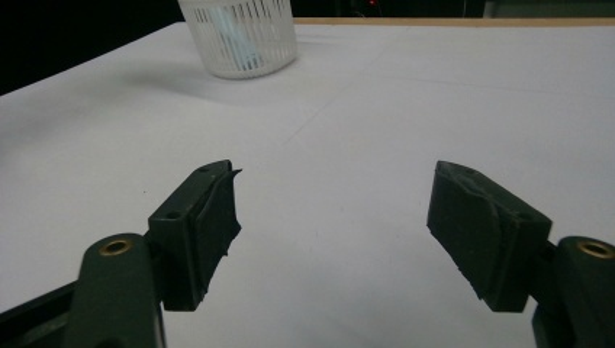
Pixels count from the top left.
Ranking the spot at (55,224) and the spot at (476,309) by distance from the camera, which comes out farther?
[1] the spot at (55,224)
[2] the spot at (476,309)
1

Ranking the spot at (135,274) and the spot at (412,67) by distance from the camera, which comes out farther?
[1] the spot at (412,67)
[2] the spot at (135,274)
1

Ranking the spot at (121,89) and the spot at (460,112) by distance from the camera, which comes out farther?
[1] the spot at (121,89)
[2] the spot at (460,112)
1

Report the depth value at the spot at (399,112).
[1] 25.8 cm
[2] 15.5 cm
1

Let me check the distance from the spot at (121,89) to the spot at (412,67).
[1] 67.2 cm
[2] 20.0 cm
[3] 123.2 cm
[4] 36.7 cm
4

